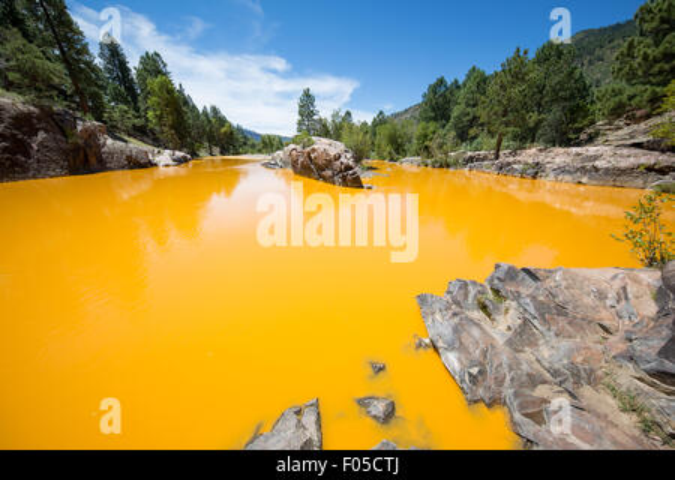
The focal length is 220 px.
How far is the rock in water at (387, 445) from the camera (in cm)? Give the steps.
Endpoints: (371, 448), (400, 448)
Physical span ≈ 21.6 cm
Apparent span = 400 − 371 = 29 px
Depth = focal length × physical span ÷ apparent span = 220 × 21.6 ÷ 29 = 163.9 cm
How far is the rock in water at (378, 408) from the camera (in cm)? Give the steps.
Endpoints: (355, 402), (396, 407)
Physical span ≈ 36.1 cm
Apparent span = √((396 − 355)² + (407 − 402)²) = 41 px
Depth = focal length × physical span ÷ apparent span = 220 × 36.1 ÷ 41 = 193.7 cm
